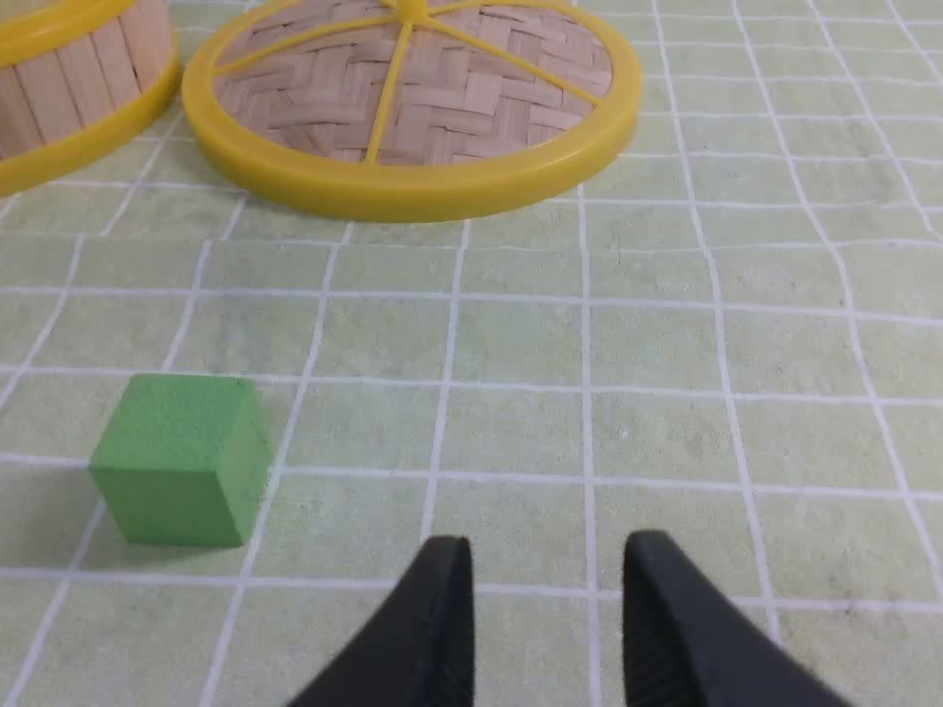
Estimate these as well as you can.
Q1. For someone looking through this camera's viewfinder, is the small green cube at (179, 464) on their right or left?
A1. left

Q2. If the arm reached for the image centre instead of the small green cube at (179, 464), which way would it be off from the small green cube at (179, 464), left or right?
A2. right

